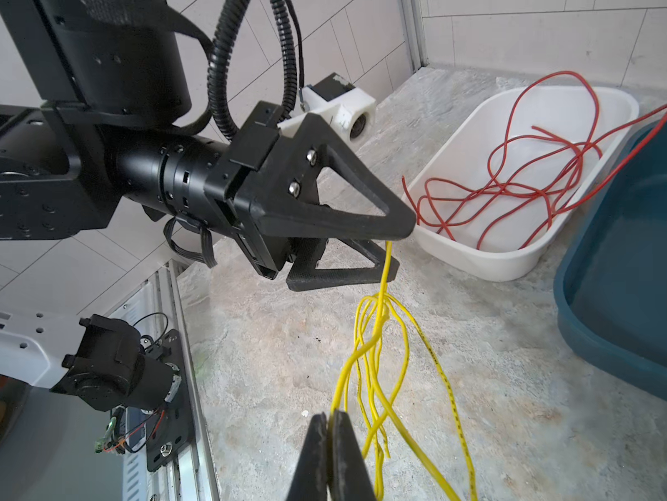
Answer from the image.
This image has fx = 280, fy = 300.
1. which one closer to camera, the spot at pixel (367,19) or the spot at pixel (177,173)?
the spot at pixel (177,173)
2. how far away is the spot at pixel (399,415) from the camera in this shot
around 27.7 cm
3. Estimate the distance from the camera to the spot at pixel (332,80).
around 21.6 cm
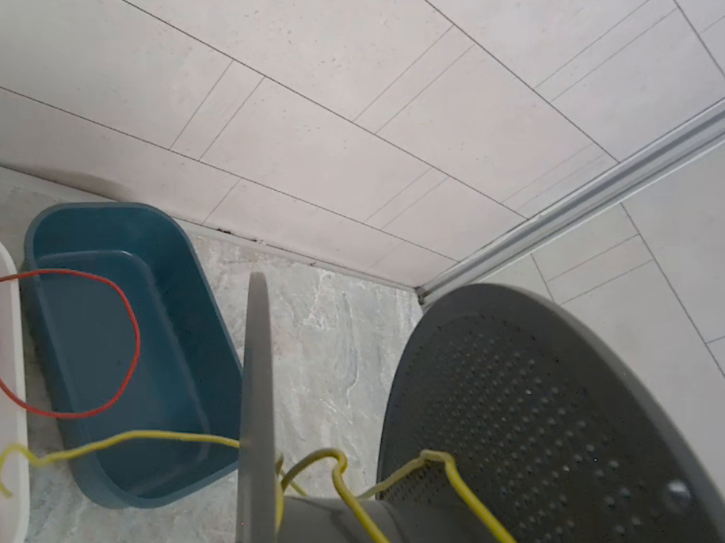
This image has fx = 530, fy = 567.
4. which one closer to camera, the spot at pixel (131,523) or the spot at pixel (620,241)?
the spot at pixel (131,523)
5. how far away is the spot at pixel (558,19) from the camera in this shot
around 56.0 cm
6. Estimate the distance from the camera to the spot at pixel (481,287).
around 15.6 cm
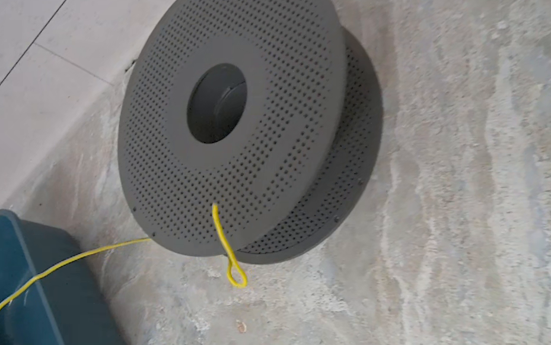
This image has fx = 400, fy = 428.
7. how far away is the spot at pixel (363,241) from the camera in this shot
around 27.2 cm
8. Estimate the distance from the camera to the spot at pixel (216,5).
around 31.2 cm
